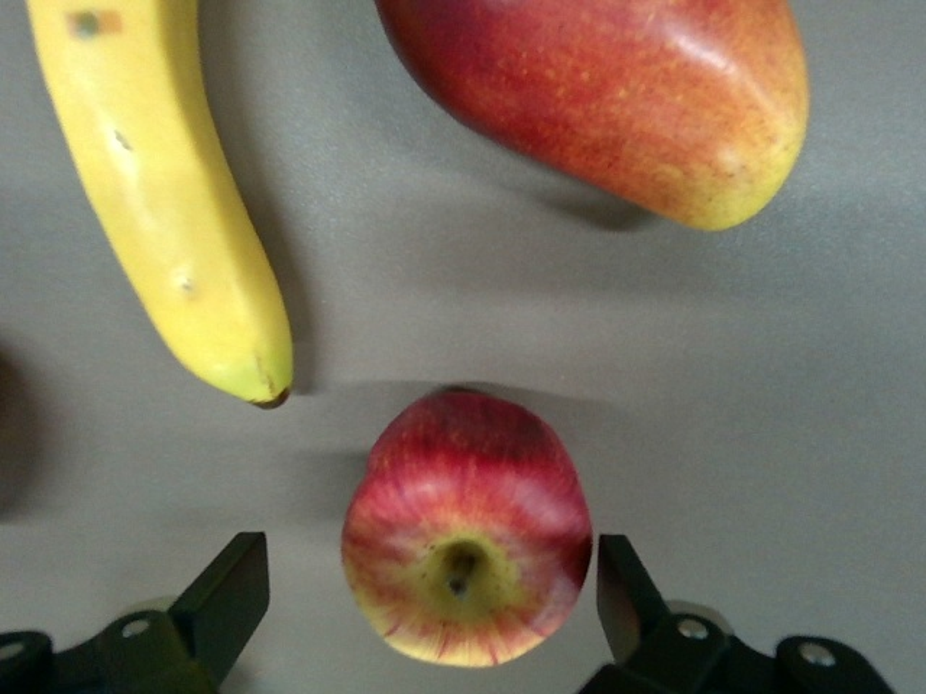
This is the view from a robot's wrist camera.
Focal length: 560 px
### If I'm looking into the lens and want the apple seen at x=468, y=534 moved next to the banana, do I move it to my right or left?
right

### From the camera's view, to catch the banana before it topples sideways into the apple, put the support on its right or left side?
right

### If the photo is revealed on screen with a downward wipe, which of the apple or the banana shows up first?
the banana

